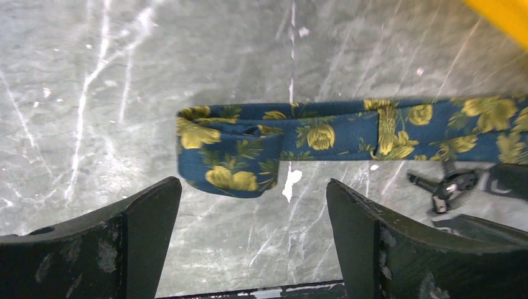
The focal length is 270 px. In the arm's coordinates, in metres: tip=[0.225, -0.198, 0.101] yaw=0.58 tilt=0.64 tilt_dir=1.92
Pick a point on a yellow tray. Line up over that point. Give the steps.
Yellow tray: at (507, 18)
Where the gripper would land: (245, 161)
Gap right in the image ≈ 0.216 m
Gap up in the image ≈ 0.105 m
Image right, in the arm's axes = (cos(yaw), sin(yaw)) = (cos(0.58), sin(0.58)) = (0.836, 0.548)
Image up, in the arm's axes = (-sin(yaw), cos(yaw)) = (-0.548, 0.836)
Move = gap right × image right + gap up × image up = 0.216 × (0.836, 0.548) + 0.105 × (-0.548, 0.836) = (0.123, 0.206) m
Goal = tip + move = (0.225, -0.198) + (0.123, 0.206) = (0.348, 0.008) m
Length of the move = √(0.123² + 0.206²) = 0.240 m
Lined up to begin with (within 0.02 m)? 0.240 ≥ 0.02, so no
